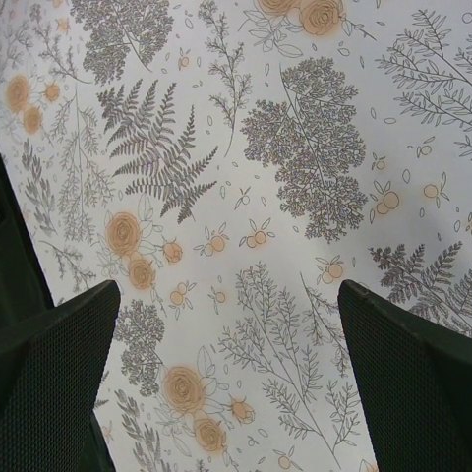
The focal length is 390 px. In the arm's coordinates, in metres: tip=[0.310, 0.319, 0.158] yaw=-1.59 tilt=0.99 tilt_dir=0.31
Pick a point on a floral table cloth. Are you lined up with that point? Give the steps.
Floral table cloth: at (225, 157)
Going straight down, the gripper lands at: (315, 274)
Gap right in the picture ≈ -0.071 m
Gap up in the picture ≈ 0.091 m
Picture right, in the arm's axes = (cos(yaw), sin(yaw)) = (cos(-1.59), sin(-1.59)) = (-0.019, -1.000)
Picture up, in the arm's axes = (-sin(yaw), cos(yaw)) = (1.000, -0.019)
Move = gap right * picture right + gap up * picture up = -0.071 * (-0.019, -1.000) + 0.091 * (1.000, -0.019) = (0.092, 0.069) m
New position = tip + move = (0.310, 0.319) + (0.092, 0.069) = (0.402, 0.388) m
Length of the move = sqrt(0.092^2 + 0.069^2) = 0.115 m
Lined up (within 0.02 m)? 0.115 >= 0.02, so no
